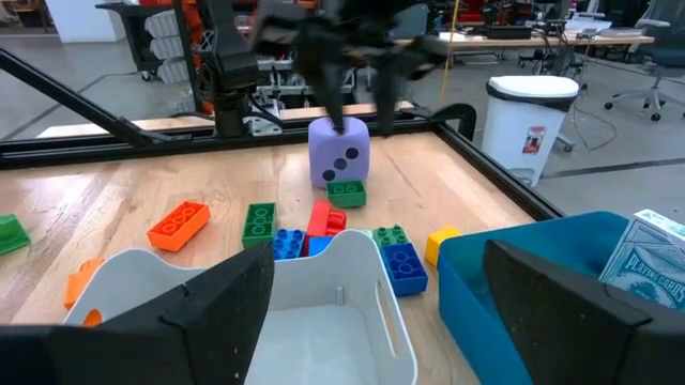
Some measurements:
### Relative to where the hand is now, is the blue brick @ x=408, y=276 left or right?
It's right for the blue brick @ x=408, y=276.

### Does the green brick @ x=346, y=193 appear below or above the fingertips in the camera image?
In the camera image, the green brick @ x=346, y=193 is above the fingertips.

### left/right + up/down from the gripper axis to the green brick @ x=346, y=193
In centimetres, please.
You'd move 0.9 cm left and 9.8 cm down.

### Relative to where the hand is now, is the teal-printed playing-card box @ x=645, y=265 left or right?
It's right for the teal-printed playing-card box @ x=645, y=265.

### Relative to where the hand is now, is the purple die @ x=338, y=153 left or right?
It's left for the purple die @ x=338, y=153.

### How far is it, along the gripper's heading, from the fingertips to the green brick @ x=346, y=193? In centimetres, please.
31.8 cm forward.

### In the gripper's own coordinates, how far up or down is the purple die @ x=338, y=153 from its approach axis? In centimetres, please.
Shift 5.1 cm down.

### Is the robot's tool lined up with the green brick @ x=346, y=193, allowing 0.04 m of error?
nope

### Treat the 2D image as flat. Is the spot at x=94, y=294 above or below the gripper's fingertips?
In the 2D image, the spot at x=94, y=294 is below the gripper's fingertips.

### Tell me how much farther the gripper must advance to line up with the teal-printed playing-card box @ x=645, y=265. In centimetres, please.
Still 13.3 cm.

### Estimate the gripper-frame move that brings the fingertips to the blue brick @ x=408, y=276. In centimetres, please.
Go 4.7 cm right, 12.5 cm down and 17.3 cm forward.

